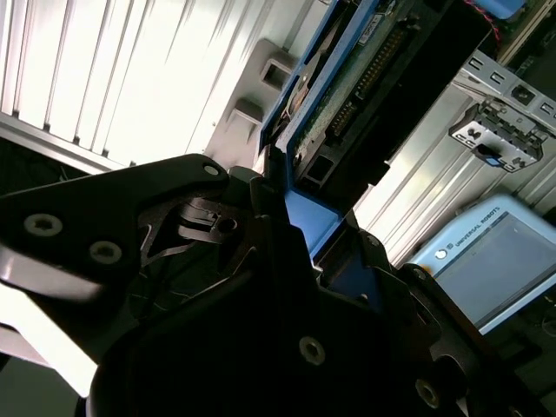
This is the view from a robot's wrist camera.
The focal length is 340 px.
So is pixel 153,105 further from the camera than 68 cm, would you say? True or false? false
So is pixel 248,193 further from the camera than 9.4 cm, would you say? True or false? true
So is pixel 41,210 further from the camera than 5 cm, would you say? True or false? true
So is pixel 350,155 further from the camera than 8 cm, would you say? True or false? true
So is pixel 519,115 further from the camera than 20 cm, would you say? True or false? true
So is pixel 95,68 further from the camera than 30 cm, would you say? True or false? true
